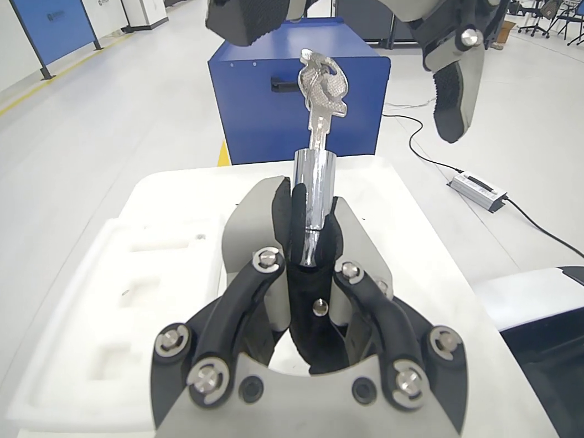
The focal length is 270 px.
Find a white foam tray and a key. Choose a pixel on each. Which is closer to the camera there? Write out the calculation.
White foam tray: at (139, 278), depth ≈ 37.8 cm
Key: at (321, 80), depth ≈ 13.0 cm
Comparison: 13.0 < 37.8
Closer: key
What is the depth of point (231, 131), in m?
0.665
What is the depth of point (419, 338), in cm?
7.4
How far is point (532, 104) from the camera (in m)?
2.441
